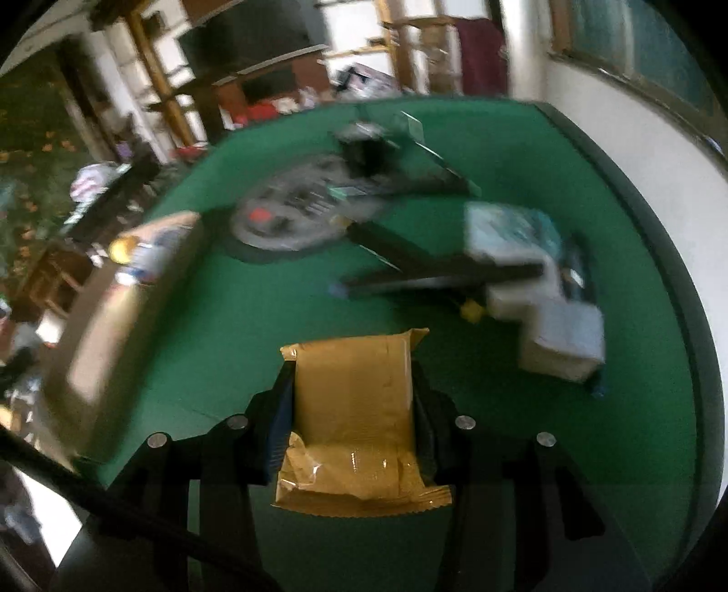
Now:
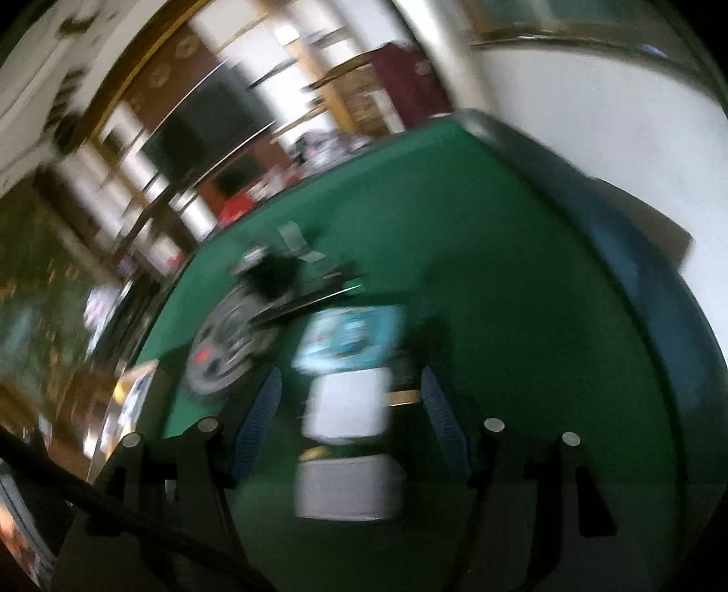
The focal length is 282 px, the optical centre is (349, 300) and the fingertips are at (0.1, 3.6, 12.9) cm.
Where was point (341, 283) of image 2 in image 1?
[465, 180]
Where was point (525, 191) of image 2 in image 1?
[597, 179]
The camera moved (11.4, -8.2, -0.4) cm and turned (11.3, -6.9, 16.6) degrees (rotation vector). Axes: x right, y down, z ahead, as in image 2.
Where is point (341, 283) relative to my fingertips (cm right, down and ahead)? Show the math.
Same point in image 1: (465, 180)
Lens distortion: significant, but it mostly cancels in the depth
Corrected for the turn = (465, 180) rotated by (-11.3, 6.9, -16.6) degrees = (465, 205)
Disparity in x = 465 − 341 = 124 px
Pixels from centre = 465 − 349 = 116 px
Depth = (focal length × move right − pixels from centre × move ahead) ÷ disparity = (282 × 11.4 − 116 × (-0.4)) ÷ 124 = (3214.8 − (-46.4)) ÷ 124 = 3261.2 ÷ 124 = 26.3 cm
Right of the camera = (x − centre x) × depth ÷ focal length = (341 − 349) × 26.3 ÷ 282 = -0.7 cm
Down from the camera = (y − centre y) × depth ÷ focal length = (283 − 300) × 26.3 ÷ 282 = -1.6 cm
From the fingertips = (right, down, depth) − fingertips = (-0.7, -1.6, 26.3) − (0.1, 3.6, 12.9) = (-0.8, -5.2, 13.4) cm
If I closed now, would that point be between the fingertips? no
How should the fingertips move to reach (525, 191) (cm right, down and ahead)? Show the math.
Same point in image 1: (597, 179)
Lens distortion: too large to triangulate
Depth by eye ≈ 22.3 cm
Right of the camera ≈ 17.4 cm
Down from the camera ≈ -10.8 cm
From the fingertips = (right, down, depth) − fingertips = (17.4, -10.8, 22.3) − (0.1, 3.6, 12.9) = (17.3, -14.4, 9.4) cm
If I closed now, would that point be between the fingertips? no
